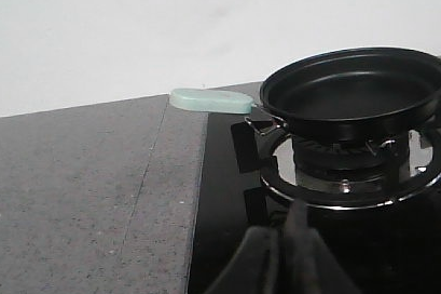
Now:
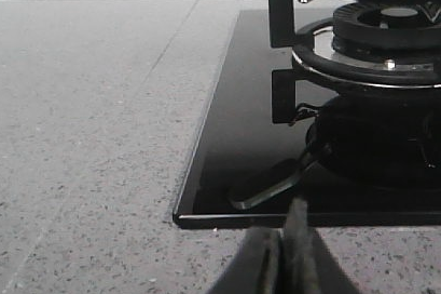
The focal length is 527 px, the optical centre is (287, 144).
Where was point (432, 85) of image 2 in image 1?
[382, 204]
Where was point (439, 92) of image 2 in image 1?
[388, 207]
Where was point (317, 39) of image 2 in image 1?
[279, 153]
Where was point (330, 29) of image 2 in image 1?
[290, 143]
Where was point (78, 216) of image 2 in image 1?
out of view
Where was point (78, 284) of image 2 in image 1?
out of view
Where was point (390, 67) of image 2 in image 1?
[345, 187]
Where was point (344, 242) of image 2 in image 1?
out of view
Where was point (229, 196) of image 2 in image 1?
out of view
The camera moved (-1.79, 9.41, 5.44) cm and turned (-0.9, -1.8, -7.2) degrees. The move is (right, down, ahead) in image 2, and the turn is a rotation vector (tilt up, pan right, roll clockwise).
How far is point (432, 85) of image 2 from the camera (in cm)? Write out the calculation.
Match in image 1: (382, 204)
Lens distortion: small
With the camera's turn undone = (382, 204) rotated by (0.9, 1.8, 7.2) degrees = (391, 208)
Parallax in y = 208 − 85 = 123 px
Pixels from centre = 208 − 144 = 64 px
Depth = (focal length × move down − pixels from centre × move ahead) ÷ parallax = (527 × 9.41 − 64 × 5.44) ÷ 123 = (4959.07 − 348.16) ÷ 123 = 4610.91 ÷ 123 = 37.5 cm
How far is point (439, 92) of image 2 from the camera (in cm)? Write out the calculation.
Match in image 1: (388, 207)
Lens distortion: small
With the camera's turn undone = (388, 207) rotated by (0.9, 1.8, 7.2) degrees = (397, 212)
Parallax in y = 212 − 92 = 120 px
Pixels from centre = 212 − 144 = 68 px
Depth = (focal length × move down − pixels from centre × move ahead) ÷ parallax = (527 × 9.41 − 68 × 5.44) ÷ 120 = (4959.07 − 369.92) ÷ 120 = 4589.15 ÷ 120 = 38.2 cm
